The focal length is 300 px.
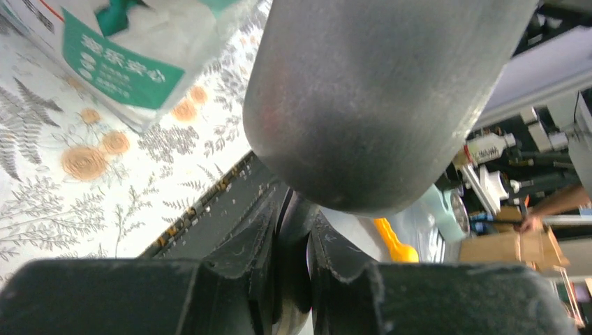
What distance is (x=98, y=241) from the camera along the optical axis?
30.9 centimetres

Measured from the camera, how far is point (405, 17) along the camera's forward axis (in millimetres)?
64

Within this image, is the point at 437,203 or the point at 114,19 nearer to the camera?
the point at 114,19

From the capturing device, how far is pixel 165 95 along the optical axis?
0.326 meters

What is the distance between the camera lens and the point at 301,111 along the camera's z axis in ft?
0.242

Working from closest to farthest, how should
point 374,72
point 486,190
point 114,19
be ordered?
1. point 374,72
2. point 114,19
3. point 486,190

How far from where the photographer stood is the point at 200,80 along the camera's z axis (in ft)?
1.530

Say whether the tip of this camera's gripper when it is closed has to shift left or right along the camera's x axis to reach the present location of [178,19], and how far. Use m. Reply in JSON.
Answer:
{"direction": "left", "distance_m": 0.094}

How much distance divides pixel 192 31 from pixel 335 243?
0.237 m

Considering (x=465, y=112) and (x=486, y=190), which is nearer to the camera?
(x=465, y=112)

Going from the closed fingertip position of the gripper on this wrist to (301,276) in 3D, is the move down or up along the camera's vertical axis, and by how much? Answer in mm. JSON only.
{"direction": "down", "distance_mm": 19}

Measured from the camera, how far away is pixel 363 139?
7.2cm

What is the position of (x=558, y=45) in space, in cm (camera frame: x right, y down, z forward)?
(54.8, -26.4, 62.4)

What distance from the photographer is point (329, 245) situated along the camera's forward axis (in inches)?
3.54

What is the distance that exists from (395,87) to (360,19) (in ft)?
0.055

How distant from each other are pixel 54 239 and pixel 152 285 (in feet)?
1.113

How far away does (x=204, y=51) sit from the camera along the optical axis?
0.282 m

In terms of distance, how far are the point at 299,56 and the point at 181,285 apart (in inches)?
2.29

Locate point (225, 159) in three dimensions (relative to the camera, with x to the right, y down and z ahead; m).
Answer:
(-0.108, -0.017, 0.453)

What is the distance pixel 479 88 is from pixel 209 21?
0.238 m

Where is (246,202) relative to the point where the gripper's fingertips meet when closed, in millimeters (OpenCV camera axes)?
(-75, 29, 303)

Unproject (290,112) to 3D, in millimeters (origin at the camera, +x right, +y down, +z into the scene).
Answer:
(-2, -15, 75)

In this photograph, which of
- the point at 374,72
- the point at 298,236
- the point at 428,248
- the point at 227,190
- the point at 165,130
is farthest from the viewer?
the point at 428,248

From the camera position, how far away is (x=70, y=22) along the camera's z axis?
248mm

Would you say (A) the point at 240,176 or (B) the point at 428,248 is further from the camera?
(B) the point at 428,248

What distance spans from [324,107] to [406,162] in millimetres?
25

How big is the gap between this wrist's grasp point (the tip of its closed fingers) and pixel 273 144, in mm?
74
